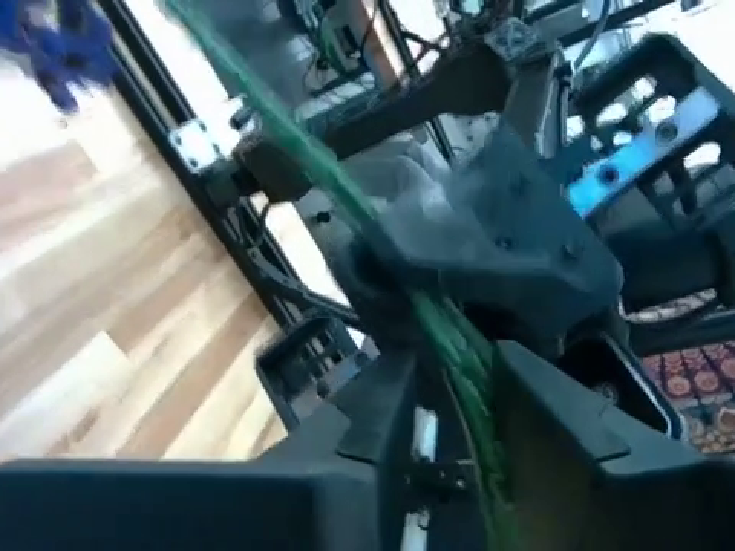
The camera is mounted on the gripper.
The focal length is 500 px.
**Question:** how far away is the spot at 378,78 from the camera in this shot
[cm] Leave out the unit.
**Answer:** 151.4

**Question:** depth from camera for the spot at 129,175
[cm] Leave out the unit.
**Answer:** 57.2

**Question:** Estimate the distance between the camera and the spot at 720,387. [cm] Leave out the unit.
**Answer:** 230.5

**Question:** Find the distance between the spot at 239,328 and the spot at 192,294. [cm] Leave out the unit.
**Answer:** 8.0

